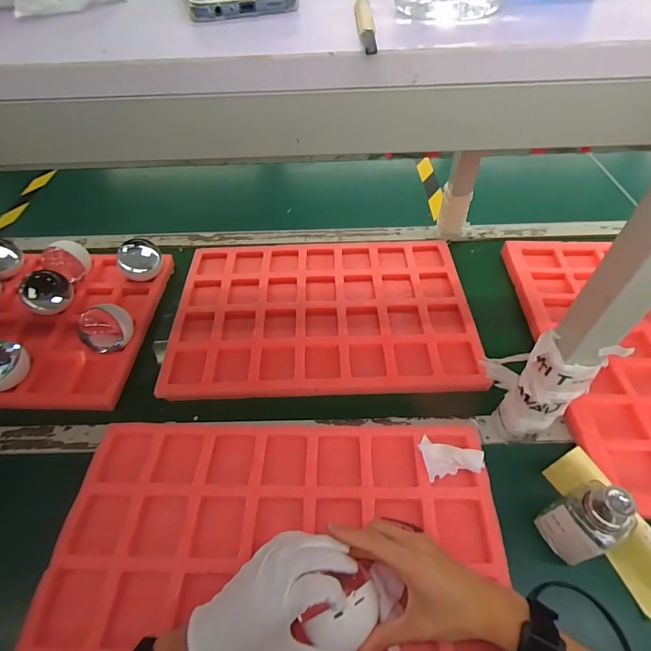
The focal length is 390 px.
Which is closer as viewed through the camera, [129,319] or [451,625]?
[451,625]

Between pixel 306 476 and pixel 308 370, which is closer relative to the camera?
pixel 306 476

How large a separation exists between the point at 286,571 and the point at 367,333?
36.5cm

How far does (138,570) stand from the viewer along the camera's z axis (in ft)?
1.385

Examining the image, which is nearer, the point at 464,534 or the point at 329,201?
the point at 464,534

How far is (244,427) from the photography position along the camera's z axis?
1.736 feet

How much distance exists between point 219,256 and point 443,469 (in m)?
0.532

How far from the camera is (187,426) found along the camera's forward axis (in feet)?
1.740

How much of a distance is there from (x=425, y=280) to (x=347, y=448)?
13.59 inches

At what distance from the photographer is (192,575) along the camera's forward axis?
41.1 cm

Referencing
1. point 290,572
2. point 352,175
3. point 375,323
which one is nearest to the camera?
point 290,572

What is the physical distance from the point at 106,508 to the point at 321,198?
83.4 cm

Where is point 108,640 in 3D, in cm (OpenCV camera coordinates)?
(-21.2, 30.8, 38.2)

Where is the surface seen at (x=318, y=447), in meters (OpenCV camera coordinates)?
(-0.010, 0.156, 0.501)

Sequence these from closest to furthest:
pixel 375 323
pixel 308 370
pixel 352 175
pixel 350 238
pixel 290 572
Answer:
pixel 290 572 → pixel 308 370 → pixel 375 323 → pixel 350 238 → pixel 352 175

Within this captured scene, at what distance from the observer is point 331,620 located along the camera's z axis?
0.343 metres

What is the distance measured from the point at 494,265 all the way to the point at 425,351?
272 mm

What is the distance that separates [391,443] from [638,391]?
1.159 feet

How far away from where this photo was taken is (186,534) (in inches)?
17.11

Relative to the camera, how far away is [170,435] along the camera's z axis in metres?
0.513

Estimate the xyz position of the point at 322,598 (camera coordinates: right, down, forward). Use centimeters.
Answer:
(-0.2, 22.5, 32.3)

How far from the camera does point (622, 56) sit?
22.3 centimetres

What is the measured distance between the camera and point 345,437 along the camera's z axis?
51.1 cm
